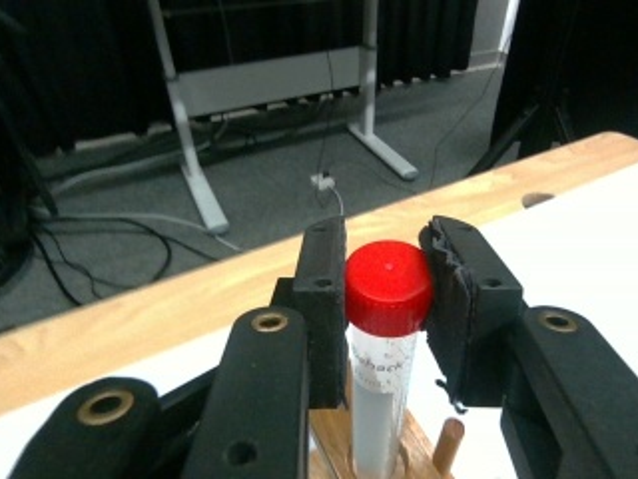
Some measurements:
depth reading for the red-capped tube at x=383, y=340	0.1 meters
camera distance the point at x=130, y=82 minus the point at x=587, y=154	1.3 meters
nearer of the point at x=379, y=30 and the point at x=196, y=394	the point at x=196, y=394
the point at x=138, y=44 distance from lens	1.8 meters
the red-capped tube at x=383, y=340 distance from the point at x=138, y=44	2.0 meters
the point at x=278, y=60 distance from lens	1.6 meters
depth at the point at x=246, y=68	1.6 meters
